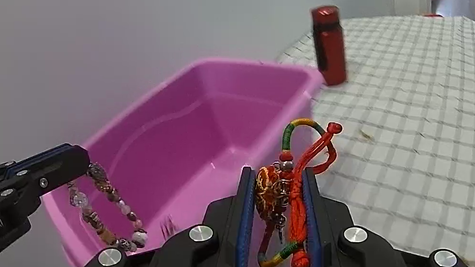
1. Confirm or deny: the bottle is wider than 10 cm.
No.
